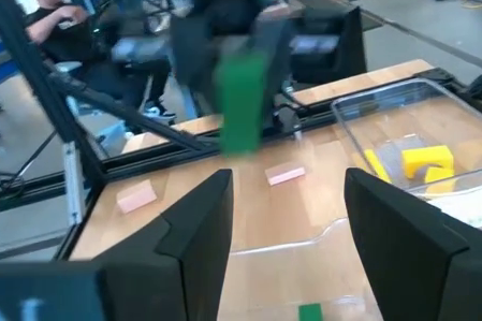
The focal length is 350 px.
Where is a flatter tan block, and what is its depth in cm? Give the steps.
Pixel: (135, 197)
Opposite edges: (118, 204), (152, 189)
Span in the image = sqrt((152 - 118)^2 + (204 - 189)^2) = 37 px
True span ≈ 6.7 cm
Depth = focal length * true span / span in the image = 350 * 6.7 / 37 = 63.4 cm
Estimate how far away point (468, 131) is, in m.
0.548
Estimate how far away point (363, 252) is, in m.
0.093
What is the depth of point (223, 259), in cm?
8.8
